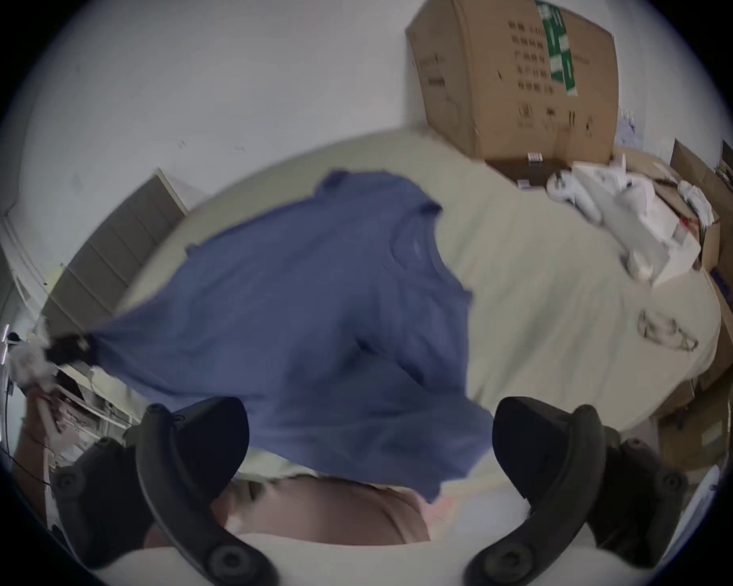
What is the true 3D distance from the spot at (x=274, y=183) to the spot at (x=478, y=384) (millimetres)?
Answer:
809 millimetres
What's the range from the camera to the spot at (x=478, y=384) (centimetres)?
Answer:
18 centimetres
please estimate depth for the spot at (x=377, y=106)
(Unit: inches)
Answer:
32 inches
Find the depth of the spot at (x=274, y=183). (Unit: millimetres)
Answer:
691 millimetres
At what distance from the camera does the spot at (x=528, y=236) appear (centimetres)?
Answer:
27 centimetres
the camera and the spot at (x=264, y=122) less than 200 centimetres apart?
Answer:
Yes
